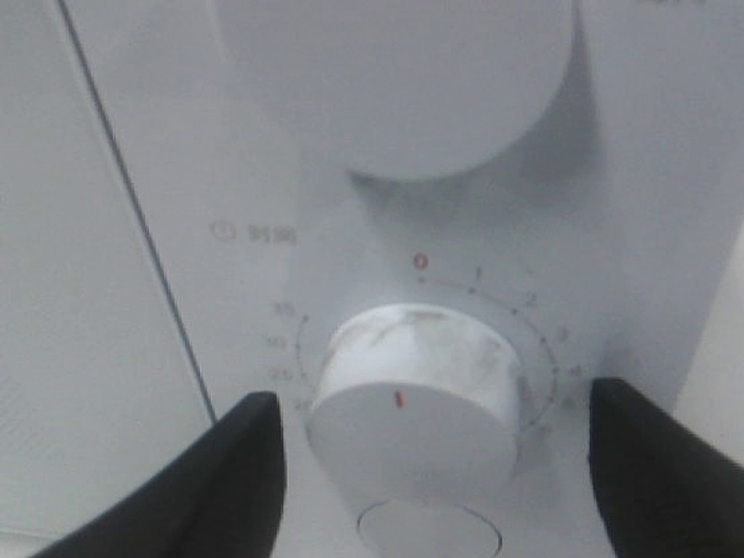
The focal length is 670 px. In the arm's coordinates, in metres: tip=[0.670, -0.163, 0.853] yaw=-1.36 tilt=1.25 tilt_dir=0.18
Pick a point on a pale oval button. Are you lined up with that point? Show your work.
Pale oval button: at (430, 535)
Where the gripper would land if lowered straight down: (431, 430)
Error right in the picture: about 0.005 m
Error up in the picture: about 0.009 m, after correcting for the viewing angle (in raw pixels, the point is below the landing spot)
Picture right, in the arm's axes = (cos(yaw), sin(yaw)) = (cos(-1.36), sin(-1.36)) = (0.209, -0.978)
Picture up, in the arm's axes = (-sin(yaw), cos(yaw)) = (0.978, 0.209)
Move = error right * picture right + error up * picture up = 0.005 * (0.209, -0.978) + 0.009 * (0.978, 0.209) = (0.010, -0.003) m
Goal = tip + move = (0.670, -0.163) + (0.010, -0.003) = (0.680, -0.166) m
Length of the move = sqrt(0.010^2 + (-0.003)^2) = 0.010 m
Lined up (within 0.02 m)? 0.010 < 0.02, so yes
